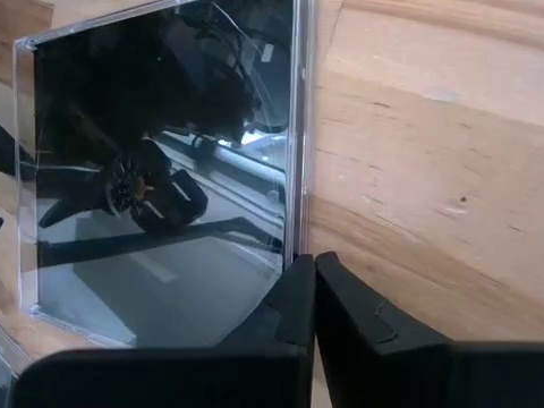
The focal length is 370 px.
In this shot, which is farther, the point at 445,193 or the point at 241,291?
the point at 241,291

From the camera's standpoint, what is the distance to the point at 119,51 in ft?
0.480

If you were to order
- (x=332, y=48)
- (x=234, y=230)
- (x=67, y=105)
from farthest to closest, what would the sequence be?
(x=67, y=105) > (x=234, y=230) > (x=332, y=48)

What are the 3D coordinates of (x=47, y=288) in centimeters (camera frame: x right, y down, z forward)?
(-11.0, 4.1, 18.1)

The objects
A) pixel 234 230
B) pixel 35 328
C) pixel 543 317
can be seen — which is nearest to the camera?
pixel 543 317

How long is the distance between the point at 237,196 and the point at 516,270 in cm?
8.1

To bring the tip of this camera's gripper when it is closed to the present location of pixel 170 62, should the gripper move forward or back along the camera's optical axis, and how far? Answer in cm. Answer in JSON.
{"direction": "forward", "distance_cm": 2.5}

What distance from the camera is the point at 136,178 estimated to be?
145 millimetres

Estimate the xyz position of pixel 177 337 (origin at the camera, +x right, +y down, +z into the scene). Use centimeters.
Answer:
(-3.5, 5.0, 13.8)

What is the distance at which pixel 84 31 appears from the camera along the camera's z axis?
0.157 metres

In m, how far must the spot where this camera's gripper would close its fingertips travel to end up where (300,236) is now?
0.010

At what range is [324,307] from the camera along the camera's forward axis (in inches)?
3.37

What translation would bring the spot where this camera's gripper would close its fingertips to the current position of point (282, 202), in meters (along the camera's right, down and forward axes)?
(-0.010, -0.019, 0.006)

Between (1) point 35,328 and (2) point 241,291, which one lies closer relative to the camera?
(2) point 241,291

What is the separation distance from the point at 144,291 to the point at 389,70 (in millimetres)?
119

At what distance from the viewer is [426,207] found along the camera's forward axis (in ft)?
0.306

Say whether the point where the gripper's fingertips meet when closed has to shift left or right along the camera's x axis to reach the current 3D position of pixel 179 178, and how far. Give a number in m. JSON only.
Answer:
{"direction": "left", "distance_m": 0.047}

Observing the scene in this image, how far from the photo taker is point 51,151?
171mm

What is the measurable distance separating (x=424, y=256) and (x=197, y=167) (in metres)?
0.079

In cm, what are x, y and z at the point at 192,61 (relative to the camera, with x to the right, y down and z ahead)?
(-2.8, -5.0, 12.9)

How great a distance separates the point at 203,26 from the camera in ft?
0.413

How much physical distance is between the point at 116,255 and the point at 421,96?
0.424 ft

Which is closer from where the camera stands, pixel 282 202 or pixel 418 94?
pixel 418 94

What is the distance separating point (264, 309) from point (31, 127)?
0.168 m

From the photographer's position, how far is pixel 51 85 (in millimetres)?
169

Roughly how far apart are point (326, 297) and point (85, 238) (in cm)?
12.4

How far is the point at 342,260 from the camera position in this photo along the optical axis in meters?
0.106
